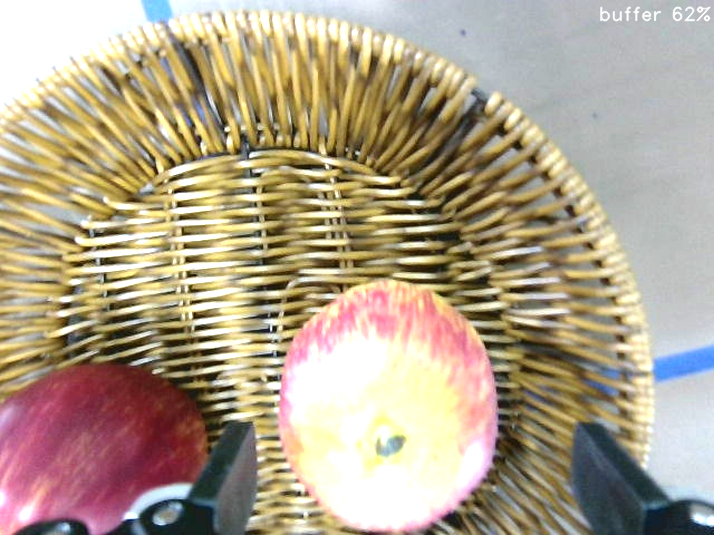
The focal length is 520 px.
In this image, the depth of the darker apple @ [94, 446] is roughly 16.4cm.
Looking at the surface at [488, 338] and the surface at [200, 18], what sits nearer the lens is the surface at [200, 18].
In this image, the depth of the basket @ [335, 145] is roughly 19.8cm.
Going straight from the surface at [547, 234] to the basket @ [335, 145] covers 8.6cm.
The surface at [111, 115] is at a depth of 18.5cm.
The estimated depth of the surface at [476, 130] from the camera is 17.9cm.
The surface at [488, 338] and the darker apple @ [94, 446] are 14.7cm apart.
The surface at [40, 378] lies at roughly 19.1cm from the camera.
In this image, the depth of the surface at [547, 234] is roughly 19.0cm.
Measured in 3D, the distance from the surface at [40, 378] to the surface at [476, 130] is 18.1cm.
